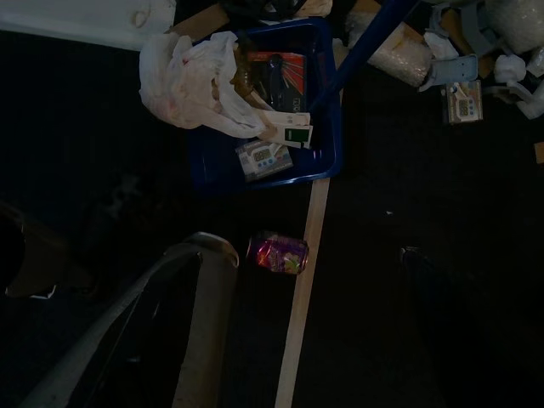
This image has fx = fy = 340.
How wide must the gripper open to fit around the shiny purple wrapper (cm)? 6.4cm
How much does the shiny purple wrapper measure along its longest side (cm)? 10.3cm
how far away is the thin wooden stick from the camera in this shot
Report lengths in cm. 63.8cm
